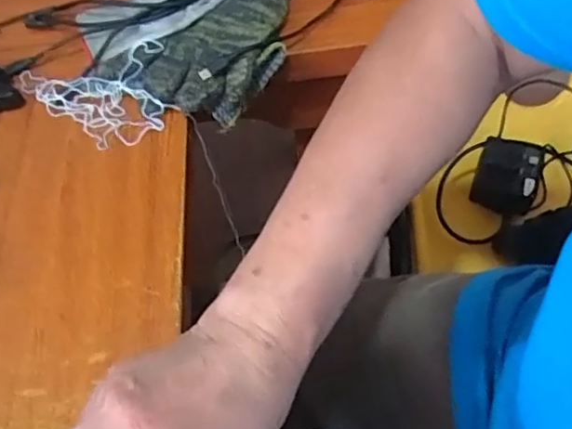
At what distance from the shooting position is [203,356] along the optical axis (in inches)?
11.25

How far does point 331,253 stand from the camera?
0.998 ft

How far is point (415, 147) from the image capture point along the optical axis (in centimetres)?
31.6

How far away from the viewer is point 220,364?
283 mm

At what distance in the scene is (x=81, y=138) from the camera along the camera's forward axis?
1.521ft

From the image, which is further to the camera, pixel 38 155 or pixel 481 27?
pixel 38 155

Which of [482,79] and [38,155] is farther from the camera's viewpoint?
[38,155]

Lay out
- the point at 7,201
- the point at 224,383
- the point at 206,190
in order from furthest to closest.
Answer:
the point at 206,190 → the point at 7,201 → the point at 224,383

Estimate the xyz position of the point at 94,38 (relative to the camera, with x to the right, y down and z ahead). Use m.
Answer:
(-0.161, -0.148, 0.506)

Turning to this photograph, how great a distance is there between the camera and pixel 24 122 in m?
0.48

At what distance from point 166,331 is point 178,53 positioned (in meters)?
0.23

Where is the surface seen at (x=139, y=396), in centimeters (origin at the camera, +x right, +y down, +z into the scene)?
(-6.3, 7.8, 26.3)

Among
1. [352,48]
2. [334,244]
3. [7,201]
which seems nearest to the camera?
[334,244]

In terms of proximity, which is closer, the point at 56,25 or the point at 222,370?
the point at 222,370

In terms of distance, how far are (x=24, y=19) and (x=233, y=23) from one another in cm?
20.0

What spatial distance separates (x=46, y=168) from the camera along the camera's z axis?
45.2 centimetres

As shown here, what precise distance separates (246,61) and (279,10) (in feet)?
0.26

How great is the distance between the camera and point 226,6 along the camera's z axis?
1.681 feet

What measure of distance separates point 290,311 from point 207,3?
1.070 ft

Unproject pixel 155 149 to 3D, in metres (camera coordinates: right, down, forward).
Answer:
(-0.098, -0.049, 0.454)

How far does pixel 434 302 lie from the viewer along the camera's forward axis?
0.47m

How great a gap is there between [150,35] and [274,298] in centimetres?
29.8

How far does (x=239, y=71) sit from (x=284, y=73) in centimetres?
5.3
